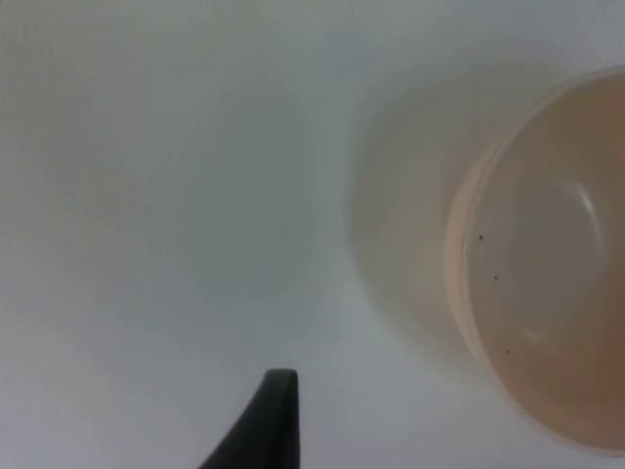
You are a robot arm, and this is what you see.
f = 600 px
Q: I need to know: is the spot at (334, 45) over 8 inches from the camera?
A: yes
Q: Please report the distance between the lens and the spot at (6, 238).
A: Maybe 9.6 inches.
Q: What's the camera depth reading for the bowl @ (547, 265)?
A: Estimated at 11.6 inches.
Q: Would the spot at (58, 15) be more than 13 inches from the camera in this shot?
A: no
Q: In three-dimensional space, how far apart are the bowl @ (547, 265) and the spot at (158, 383)?
A: Best guess: 7.5 inches.
Q: What's the 3D distance the spot at (103, 244) to the spot at (316, 224)?
A: About 3.6 inches.
Q: Give me the direct distance from the spot at (6, 238) to the spot at (423, 244).
A: Straight line: 7.0 inches.
